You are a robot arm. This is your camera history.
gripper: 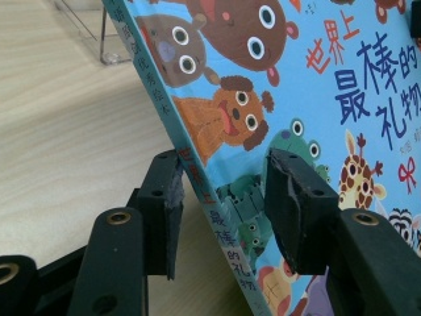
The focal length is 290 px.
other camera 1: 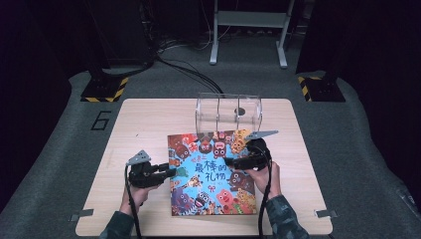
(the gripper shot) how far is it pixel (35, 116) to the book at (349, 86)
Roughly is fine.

Roughly 210 mm

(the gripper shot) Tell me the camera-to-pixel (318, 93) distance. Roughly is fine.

Roughly 132 mm

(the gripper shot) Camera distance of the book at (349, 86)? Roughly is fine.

Roughly 152 mm

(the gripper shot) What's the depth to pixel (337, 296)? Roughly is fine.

Roughly 66 mm

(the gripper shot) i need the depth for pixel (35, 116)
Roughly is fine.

Roughly 206 mm

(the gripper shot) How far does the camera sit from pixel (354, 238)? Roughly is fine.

Roughly 62 mm

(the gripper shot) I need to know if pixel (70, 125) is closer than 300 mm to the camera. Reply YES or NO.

YES

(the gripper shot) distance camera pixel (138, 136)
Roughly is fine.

Roughly 227 mm

